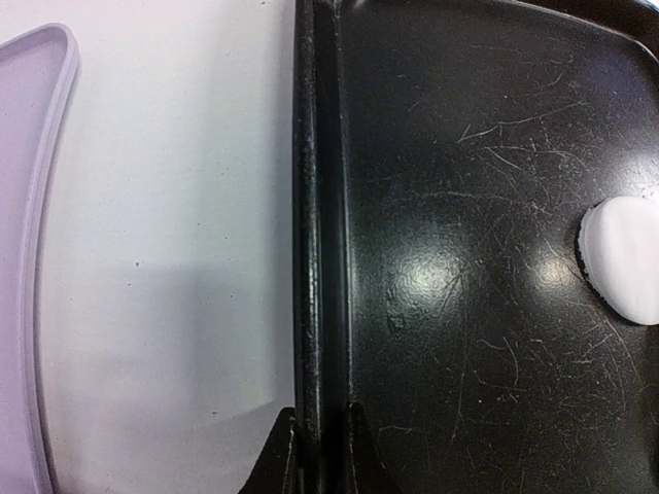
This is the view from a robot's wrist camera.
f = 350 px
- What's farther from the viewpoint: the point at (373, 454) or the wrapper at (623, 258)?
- the wrapper at (623, 258)
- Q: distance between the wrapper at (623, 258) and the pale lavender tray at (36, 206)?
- approx. 22.4cm
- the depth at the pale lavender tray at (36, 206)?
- approx. 11.0cm
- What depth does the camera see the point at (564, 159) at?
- approx. 10.8cm
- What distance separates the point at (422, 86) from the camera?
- approx. 11.5cm
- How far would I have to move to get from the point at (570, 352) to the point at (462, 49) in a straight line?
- approx. 12.1cm
